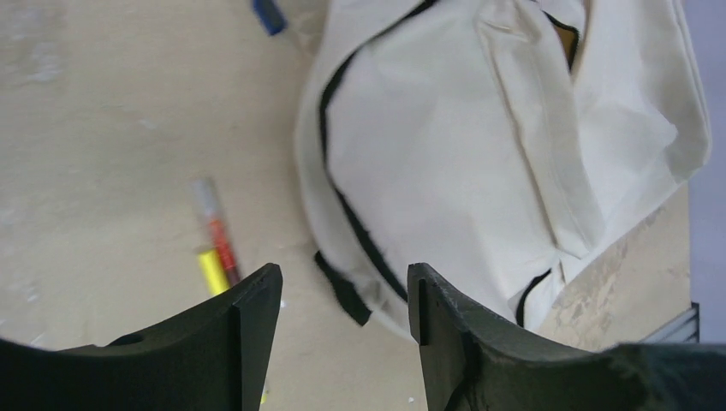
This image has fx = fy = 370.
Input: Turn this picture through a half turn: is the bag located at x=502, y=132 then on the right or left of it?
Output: left
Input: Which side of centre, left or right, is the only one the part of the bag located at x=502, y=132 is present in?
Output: right
